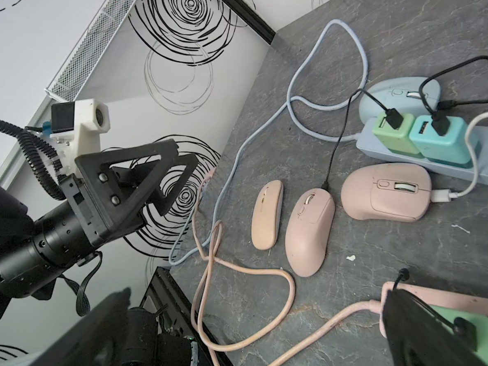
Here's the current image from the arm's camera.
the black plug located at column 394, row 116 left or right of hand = right
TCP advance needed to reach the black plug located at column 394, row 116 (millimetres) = 184
